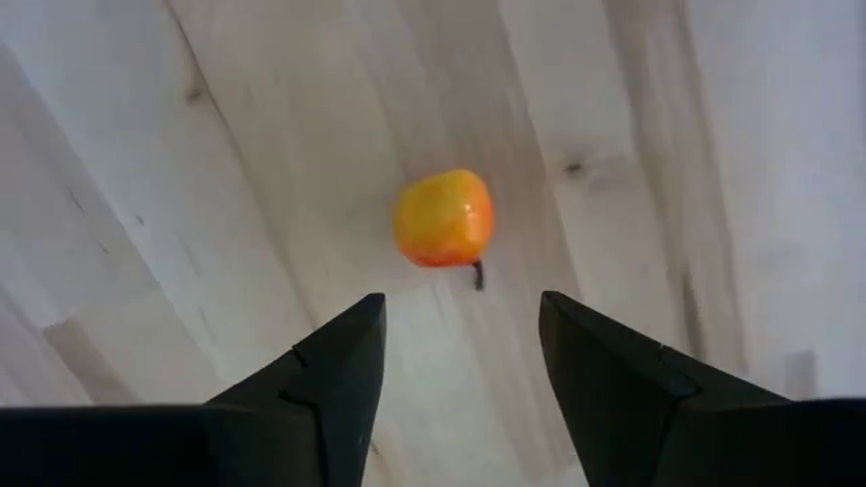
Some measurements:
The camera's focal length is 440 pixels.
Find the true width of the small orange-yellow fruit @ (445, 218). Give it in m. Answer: About 0.029m.
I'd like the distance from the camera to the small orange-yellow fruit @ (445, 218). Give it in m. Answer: About 0.122m.
